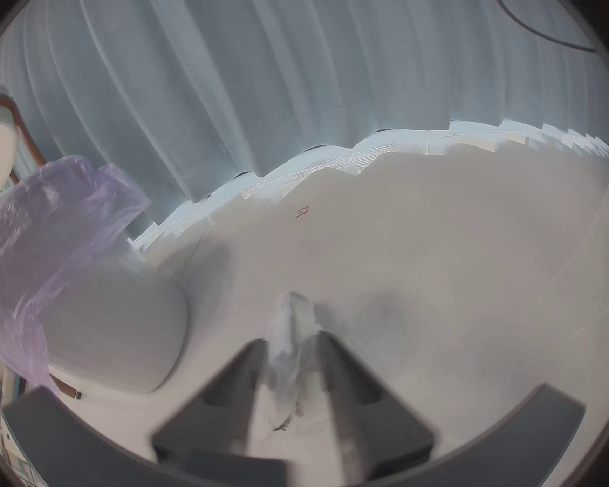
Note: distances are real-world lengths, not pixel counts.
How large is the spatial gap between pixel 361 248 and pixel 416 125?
0.355m

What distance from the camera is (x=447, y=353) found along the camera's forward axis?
9.9 centimetres

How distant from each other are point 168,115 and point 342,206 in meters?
0.441

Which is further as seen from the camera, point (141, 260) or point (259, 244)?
point (259, 244)

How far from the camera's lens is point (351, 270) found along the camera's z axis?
184 mm

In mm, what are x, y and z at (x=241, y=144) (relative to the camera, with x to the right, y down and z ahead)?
(-132, -211, 345)

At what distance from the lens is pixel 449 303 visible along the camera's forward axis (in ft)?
0.400

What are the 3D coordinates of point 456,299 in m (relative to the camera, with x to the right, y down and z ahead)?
(0.126, 0.045, 0.121)

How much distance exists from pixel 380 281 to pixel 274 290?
0.115m

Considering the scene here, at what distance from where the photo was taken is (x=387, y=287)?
0.156 metres

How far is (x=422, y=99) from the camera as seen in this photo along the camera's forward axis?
0.922 ft

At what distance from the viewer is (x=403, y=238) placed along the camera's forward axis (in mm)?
185

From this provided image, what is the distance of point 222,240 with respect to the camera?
329 mm

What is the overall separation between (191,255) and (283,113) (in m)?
0.371

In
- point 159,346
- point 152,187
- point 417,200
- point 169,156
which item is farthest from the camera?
point 152,187

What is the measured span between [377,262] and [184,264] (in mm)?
348

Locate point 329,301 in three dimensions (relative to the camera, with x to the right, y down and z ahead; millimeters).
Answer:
(24, 55, 169)

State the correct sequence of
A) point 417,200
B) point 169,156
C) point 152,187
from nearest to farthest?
point 417,200 < point 169,156 < point 152,187

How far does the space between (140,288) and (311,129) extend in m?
0.457

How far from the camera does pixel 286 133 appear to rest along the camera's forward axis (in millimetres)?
385

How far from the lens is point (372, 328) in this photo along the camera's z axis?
5.34 inches

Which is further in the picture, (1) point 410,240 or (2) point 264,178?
(2) point 264,178

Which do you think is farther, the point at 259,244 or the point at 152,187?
the point at 152,187
